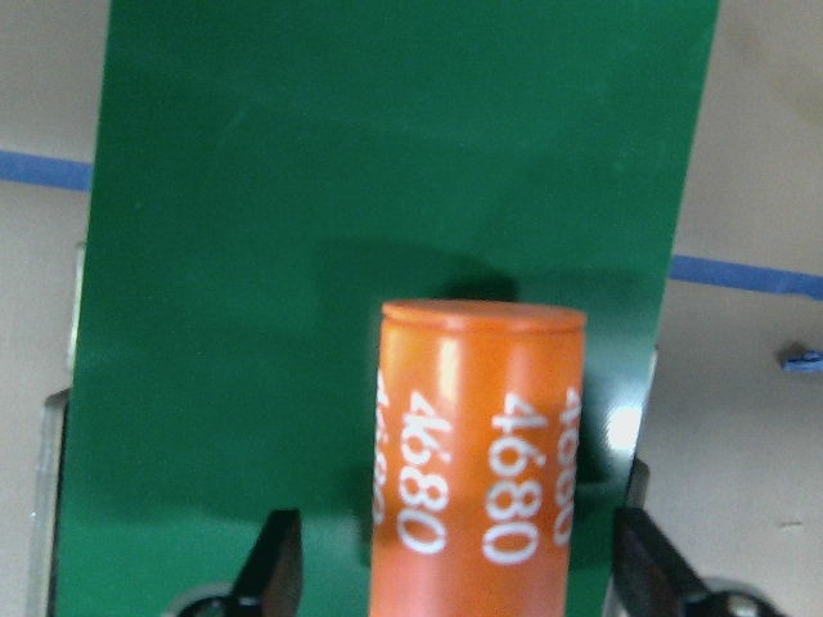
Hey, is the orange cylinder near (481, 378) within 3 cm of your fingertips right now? no
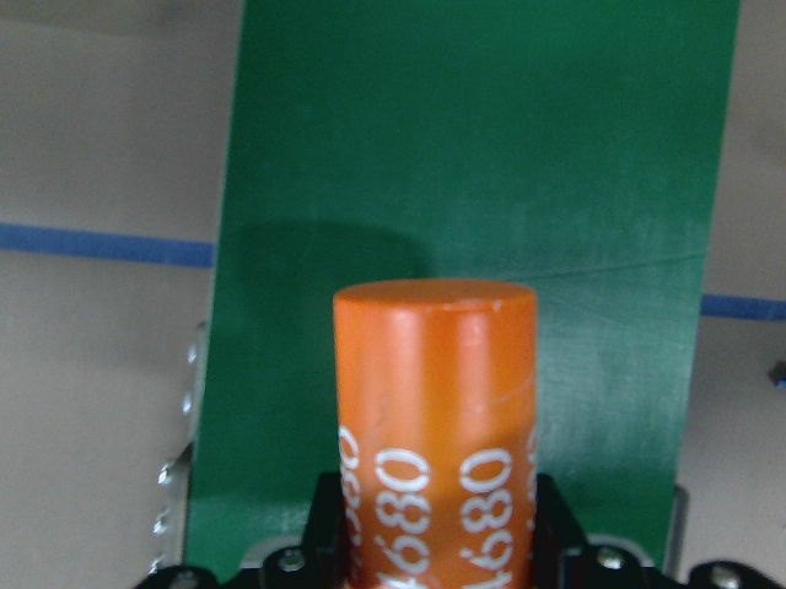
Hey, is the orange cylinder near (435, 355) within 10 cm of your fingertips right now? yes
